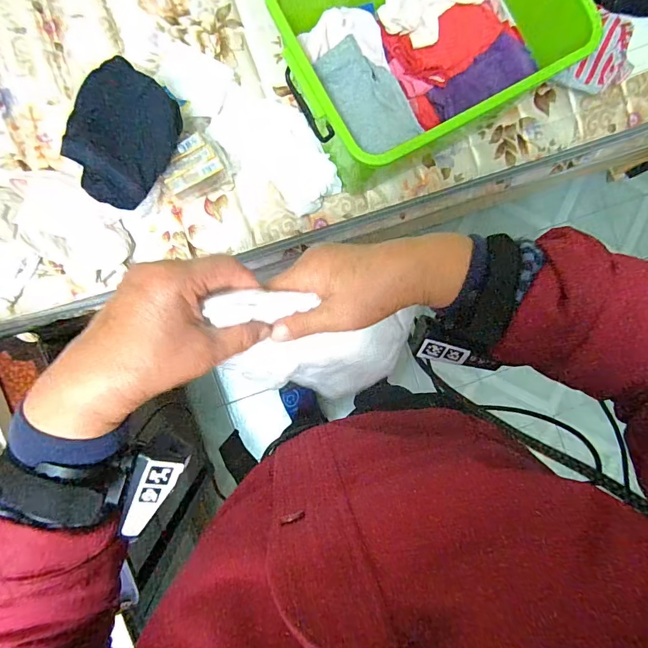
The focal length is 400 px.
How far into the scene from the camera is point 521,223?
4.086ft

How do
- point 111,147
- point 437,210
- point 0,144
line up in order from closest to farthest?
point 111,147
point 0,144
point 437,210

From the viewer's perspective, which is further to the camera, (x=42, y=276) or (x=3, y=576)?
(x=42, y=276)

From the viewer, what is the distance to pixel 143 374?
0.23m

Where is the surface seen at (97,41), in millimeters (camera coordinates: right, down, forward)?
(-341, -426, 607)

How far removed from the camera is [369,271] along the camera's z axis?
274mm

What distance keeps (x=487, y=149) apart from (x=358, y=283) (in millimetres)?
526

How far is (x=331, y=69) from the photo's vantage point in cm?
55.3

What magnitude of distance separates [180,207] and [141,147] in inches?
4.34

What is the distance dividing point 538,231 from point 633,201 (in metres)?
0.29

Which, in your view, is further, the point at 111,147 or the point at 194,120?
the point at 194,120

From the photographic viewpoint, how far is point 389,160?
491 mm

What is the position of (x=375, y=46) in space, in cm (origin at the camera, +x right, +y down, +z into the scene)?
(7.3, -39.3, 57.1)

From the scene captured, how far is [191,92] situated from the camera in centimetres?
60.7

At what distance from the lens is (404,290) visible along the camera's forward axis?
0.27 m

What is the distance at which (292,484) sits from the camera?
0.28 metres

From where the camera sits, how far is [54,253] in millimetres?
579

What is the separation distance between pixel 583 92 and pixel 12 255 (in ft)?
2.94

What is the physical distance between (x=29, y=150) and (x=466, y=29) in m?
0.66

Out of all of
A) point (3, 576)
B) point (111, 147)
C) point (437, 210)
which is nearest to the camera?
point (3, 576)

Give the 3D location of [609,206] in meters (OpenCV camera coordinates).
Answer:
(0.871, -0.359, 1.227)

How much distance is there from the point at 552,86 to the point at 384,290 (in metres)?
0.61

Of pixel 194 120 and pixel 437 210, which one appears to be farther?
pixel 437 210
